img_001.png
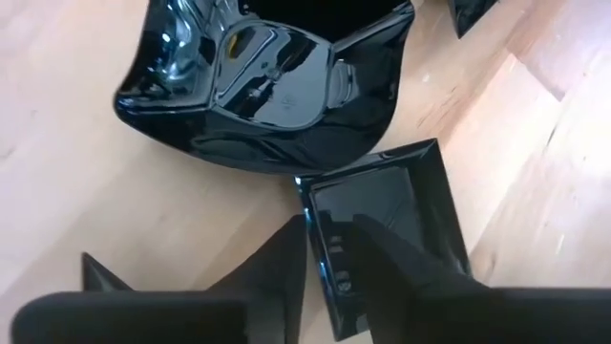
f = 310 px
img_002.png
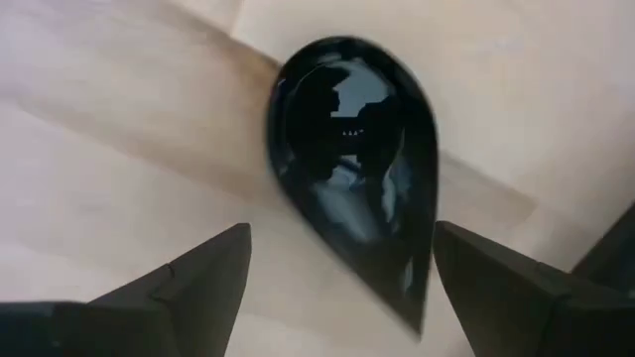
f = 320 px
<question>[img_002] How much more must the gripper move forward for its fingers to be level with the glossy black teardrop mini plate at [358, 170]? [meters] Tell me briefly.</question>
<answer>Estimated 0.007 meters.</answer>
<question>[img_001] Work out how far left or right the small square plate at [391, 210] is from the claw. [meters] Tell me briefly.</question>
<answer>About 0.023 meters to the right.</answer>
